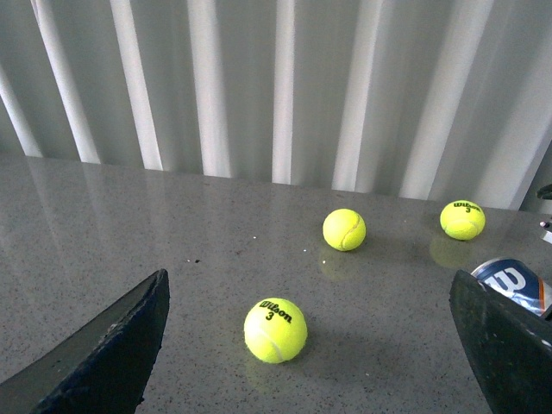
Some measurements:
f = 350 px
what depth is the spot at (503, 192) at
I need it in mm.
It's 683 millimeters away.
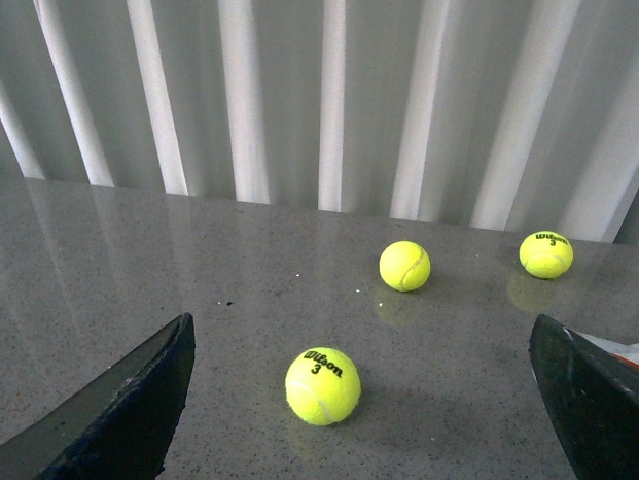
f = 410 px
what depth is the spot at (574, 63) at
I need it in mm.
It's 566 millimeters away.
